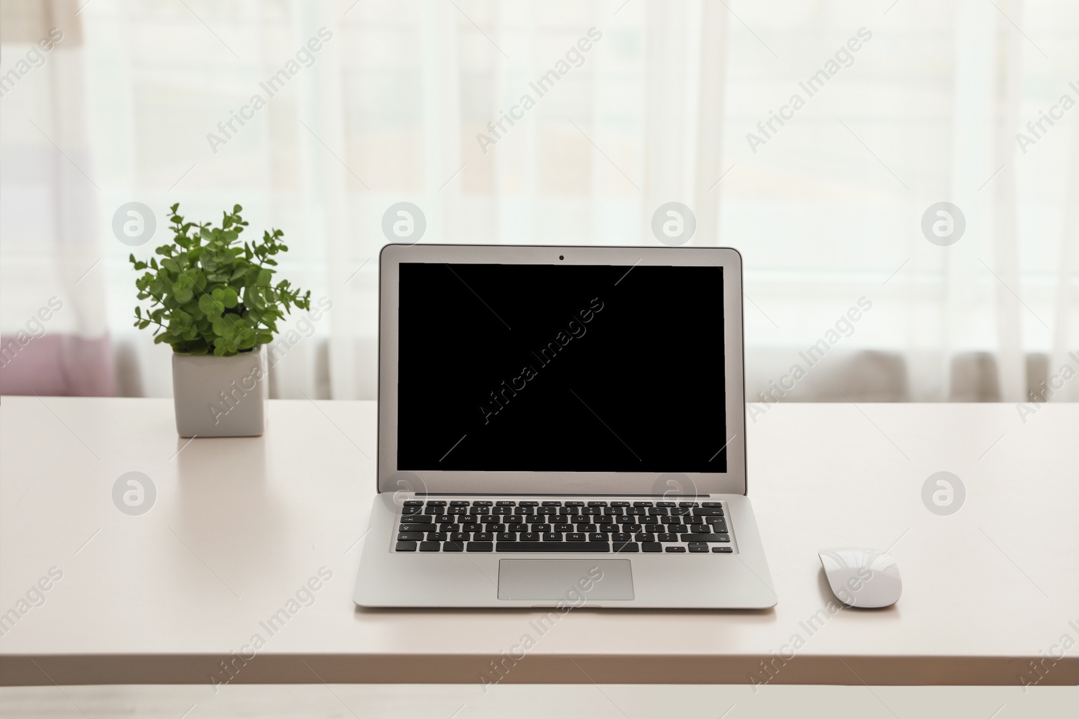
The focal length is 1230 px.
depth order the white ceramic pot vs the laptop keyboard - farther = the white ceramic pot
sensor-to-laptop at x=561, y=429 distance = 110 centimeters
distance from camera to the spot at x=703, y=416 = 110 centimeters
